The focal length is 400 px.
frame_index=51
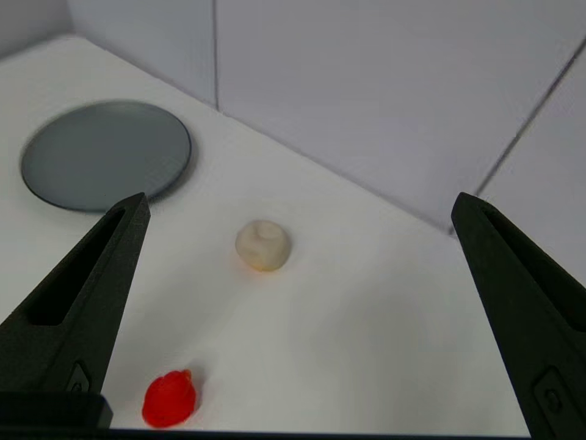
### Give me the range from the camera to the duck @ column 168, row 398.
33.0 centimeters

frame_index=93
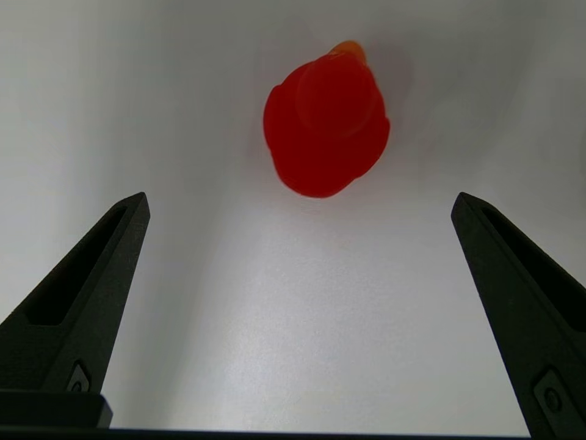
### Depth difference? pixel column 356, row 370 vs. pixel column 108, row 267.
9.4 centimeters

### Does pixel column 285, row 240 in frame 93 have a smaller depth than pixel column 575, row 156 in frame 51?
yes

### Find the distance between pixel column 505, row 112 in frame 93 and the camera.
17.8 centimeters

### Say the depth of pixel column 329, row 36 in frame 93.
17.5 centimeters

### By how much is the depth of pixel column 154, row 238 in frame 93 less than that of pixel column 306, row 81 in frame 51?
35.5 centimeters

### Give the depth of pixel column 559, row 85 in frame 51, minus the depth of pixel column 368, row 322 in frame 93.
19.5 centimeters

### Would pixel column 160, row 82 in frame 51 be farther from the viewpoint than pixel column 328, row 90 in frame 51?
yes

